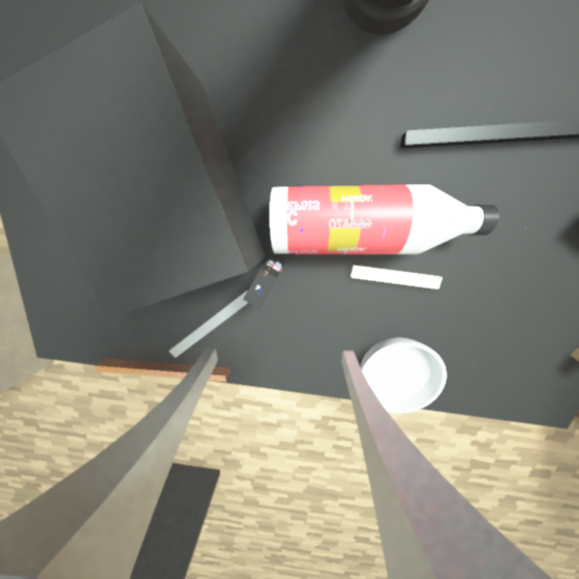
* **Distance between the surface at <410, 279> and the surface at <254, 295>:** 19.5cm
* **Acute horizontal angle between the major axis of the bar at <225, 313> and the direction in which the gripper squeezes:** 38 degrees
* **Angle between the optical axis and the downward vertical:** 17 degrees
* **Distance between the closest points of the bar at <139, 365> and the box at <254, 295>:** 14.7cm
